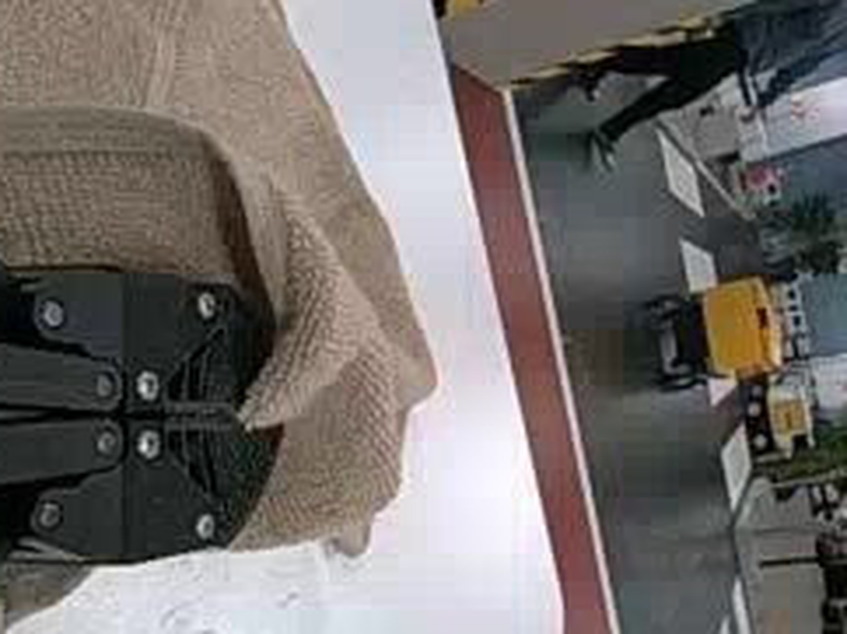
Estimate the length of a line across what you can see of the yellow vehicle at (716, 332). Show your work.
Real size ≈ 51.8 cm
Edge pixels: (709, 294), (725, 376)
Size in pixels = √((725 − 709)² + (376 − 294)²) = 84 px
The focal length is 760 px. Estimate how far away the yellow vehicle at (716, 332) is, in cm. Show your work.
Depth = focal length × real size / size in pixels = 760 × 51.8 / 84 = 468.7 cm
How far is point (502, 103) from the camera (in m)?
3.041
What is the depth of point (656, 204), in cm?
588.4
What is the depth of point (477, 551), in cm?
45.2
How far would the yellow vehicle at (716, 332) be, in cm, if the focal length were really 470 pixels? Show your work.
Depth = focal length × real size / size in pixels = 470 × 51.8 / 84 = 289.8 cm
